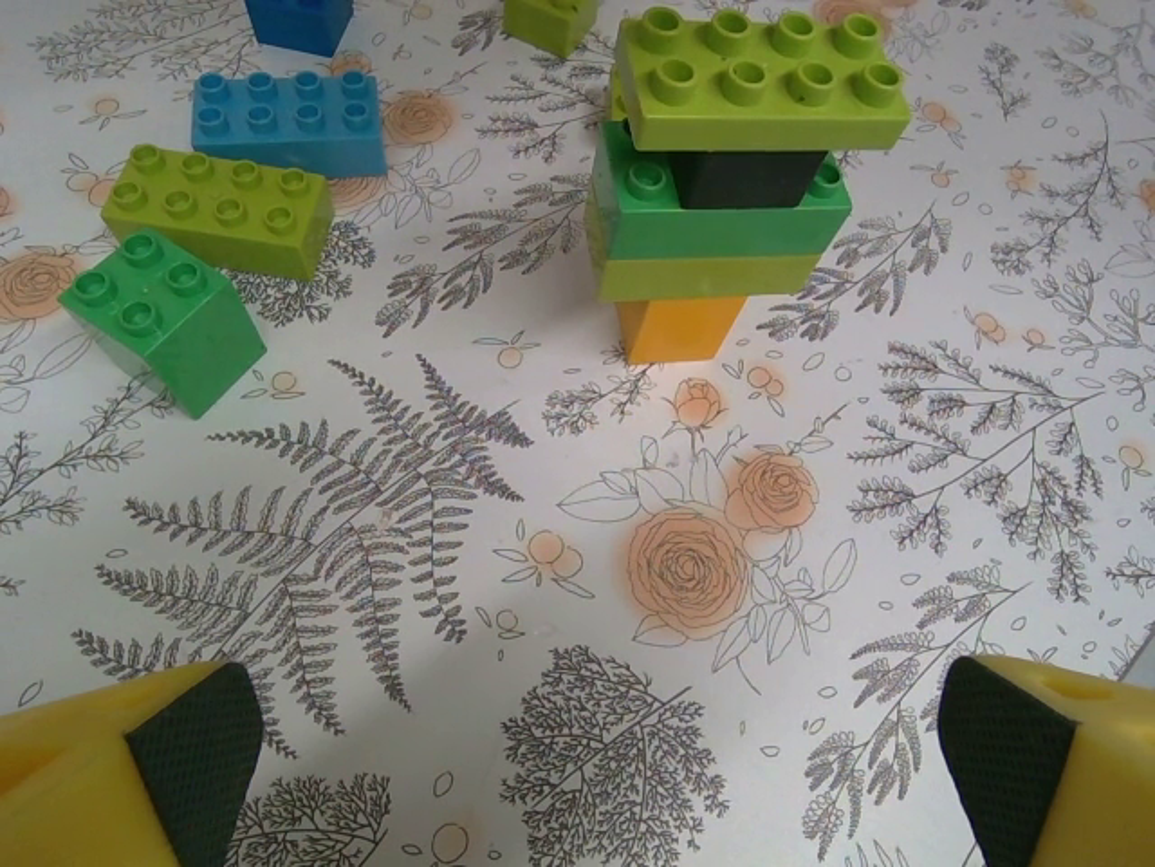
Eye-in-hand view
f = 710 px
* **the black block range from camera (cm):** 17
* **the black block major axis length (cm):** 3
